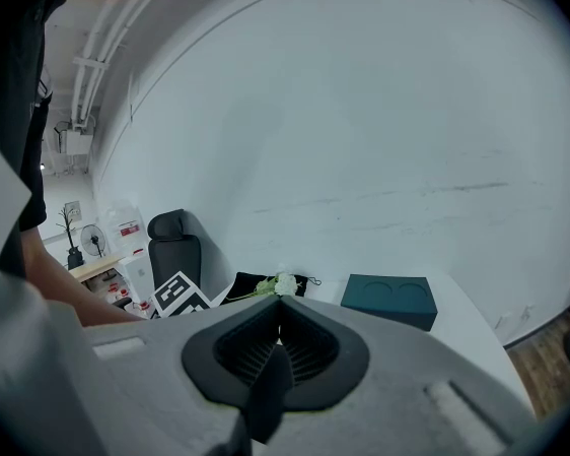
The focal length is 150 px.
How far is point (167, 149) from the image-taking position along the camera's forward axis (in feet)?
2.427

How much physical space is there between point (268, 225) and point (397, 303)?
50.0cm

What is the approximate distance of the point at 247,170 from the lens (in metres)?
0.581

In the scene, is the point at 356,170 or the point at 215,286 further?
the point at 215,286

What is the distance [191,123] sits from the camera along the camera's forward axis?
0.627 meters

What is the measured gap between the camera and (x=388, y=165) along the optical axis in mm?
407

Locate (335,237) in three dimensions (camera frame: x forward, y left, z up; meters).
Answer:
(0.533, -0.179, -0.034)

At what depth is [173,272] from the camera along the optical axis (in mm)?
777

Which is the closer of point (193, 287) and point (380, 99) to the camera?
point (193, 287)

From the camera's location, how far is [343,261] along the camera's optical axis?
546 mm

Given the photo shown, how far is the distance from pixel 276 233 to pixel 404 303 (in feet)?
1.572

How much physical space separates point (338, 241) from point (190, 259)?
0.719 meters

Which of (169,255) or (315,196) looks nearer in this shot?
(315,196)

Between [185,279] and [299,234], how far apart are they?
429 millimetres

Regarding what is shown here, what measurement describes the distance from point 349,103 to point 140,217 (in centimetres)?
174.1

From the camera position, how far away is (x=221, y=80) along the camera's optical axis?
1.654 feet

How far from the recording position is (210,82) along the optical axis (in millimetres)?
526

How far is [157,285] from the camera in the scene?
81.8 centimetres

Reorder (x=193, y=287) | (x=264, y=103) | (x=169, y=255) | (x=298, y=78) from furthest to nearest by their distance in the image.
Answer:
1. (x=169, y=255)
2. (x=264, y=103)
3. (x=298, y=78)
4. (x=193, y=287)

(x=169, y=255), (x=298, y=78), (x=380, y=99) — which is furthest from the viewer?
(x=169, y=255)

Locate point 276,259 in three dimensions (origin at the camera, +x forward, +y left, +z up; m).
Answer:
(0.644, 0.036, -0.134)

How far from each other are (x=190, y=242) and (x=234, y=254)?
0.247 meters

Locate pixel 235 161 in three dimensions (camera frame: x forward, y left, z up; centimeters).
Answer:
(59.1, 20.7, 27.6)
